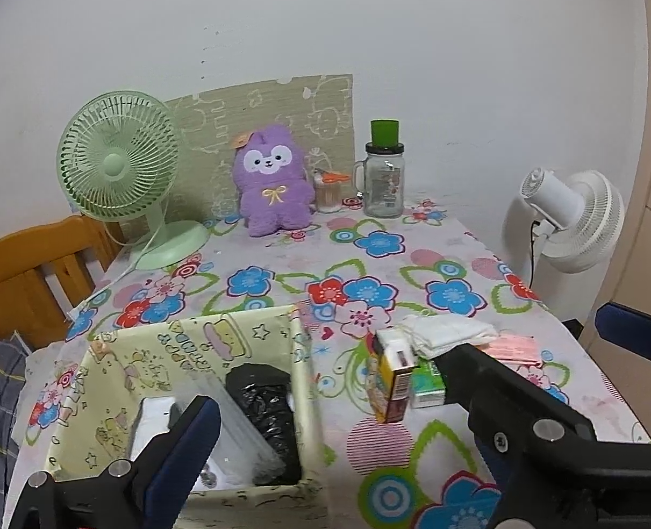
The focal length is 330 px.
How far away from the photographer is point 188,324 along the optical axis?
25.3cm

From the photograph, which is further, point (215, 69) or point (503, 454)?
point (215, 69)

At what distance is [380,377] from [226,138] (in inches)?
23.08

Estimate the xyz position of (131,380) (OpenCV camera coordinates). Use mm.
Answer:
(-194, 107, 271)

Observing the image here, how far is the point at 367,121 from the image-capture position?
669mm

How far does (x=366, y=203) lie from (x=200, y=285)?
341 mm

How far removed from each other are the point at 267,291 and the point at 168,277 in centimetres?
19.9

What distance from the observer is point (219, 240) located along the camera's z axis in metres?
0.61

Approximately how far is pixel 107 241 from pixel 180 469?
2.393 ft

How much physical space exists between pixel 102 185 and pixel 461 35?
0.77 meters

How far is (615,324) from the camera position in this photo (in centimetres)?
10.8

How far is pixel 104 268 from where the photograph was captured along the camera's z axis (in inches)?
26.08

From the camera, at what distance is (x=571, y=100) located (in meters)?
0.67

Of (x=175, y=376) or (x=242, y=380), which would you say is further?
(x=175, y=376)

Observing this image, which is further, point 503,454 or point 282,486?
point 282,486

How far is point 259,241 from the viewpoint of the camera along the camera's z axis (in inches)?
23.18

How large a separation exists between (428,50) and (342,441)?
2.449 feet

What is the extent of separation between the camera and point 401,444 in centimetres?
23.8

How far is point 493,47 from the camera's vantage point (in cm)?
59.5

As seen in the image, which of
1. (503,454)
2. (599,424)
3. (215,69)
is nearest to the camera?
(503,454)

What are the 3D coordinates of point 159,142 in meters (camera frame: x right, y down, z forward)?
(-0.250, -0.190, 0.432)

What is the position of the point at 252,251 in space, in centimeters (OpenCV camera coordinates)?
(-12.4, -2.3, 55.6)

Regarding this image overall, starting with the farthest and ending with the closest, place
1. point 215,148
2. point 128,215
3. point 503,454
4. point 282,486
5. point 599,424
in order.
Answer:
point 215,148, point 128,215, point 599,424, point 282,486, point 503,454
